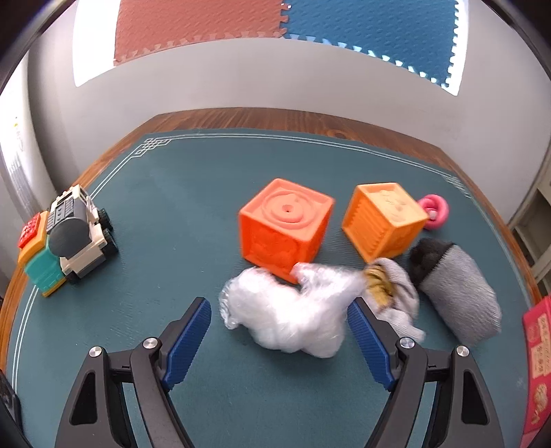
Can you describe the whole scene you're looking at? I'm looking at a dark green tabletop with a wooden rim and a pale curved surface behind it. Several small things are spread over it, including orange blocks, a crumpled white item, soft grey bundles and a colourful cluster on the left. My two dark gripper fingers reach in from the bottom.
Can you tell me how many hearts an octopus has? An octopus has three hearts.
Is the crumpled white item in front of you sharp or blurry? It looks soft and slightly blurry, with little fine detail visible.
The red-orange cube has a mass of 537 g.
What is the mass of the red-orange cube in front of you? It is 537 g.
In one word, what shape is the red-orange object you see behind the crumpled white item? Cube
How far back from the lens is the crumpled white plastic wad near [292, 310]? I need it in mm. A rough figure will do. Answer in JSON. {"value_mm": 112}
